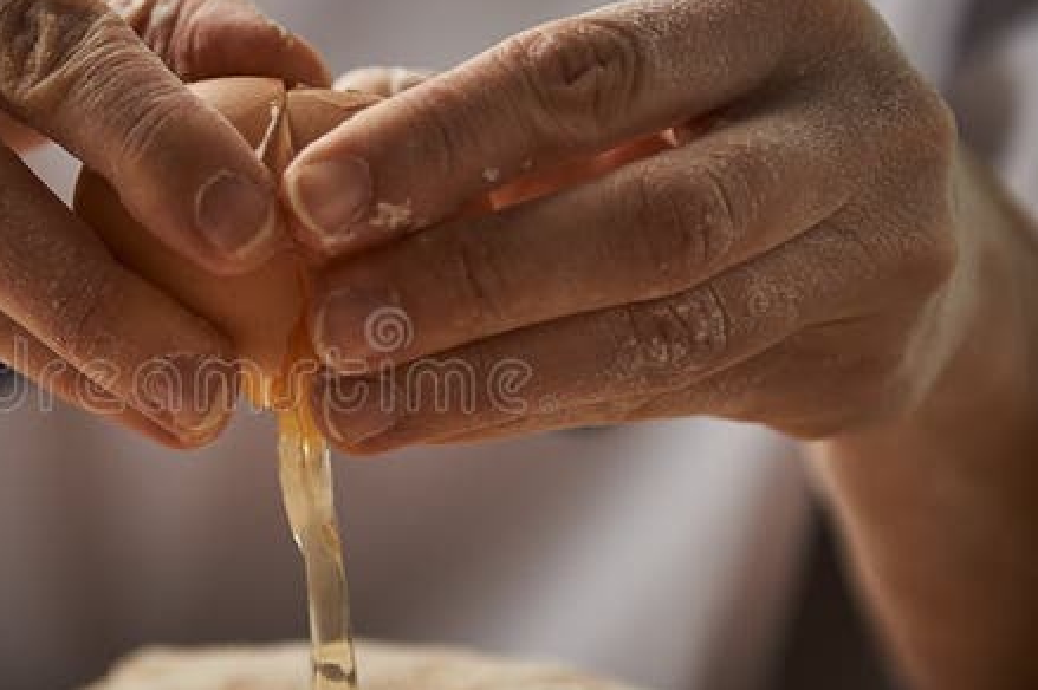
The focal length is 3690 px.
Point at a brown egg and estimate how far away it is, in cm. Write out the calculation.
Pixel: (266, 287)
Endpoints: (249, 395), (266, 79)
Apparent size = √((266 − 249)² + (395 − 79)²) = 316 px
Physical size ≈ 4.6 cm
Depth = focal length × physical size ÷ apparent size = 3690 × 4.6 ÷ 316 = 53.7 cm
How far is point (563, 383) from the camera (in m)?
0.537
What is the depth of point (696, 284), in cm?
53.7
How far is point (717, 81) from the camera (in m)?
0.529
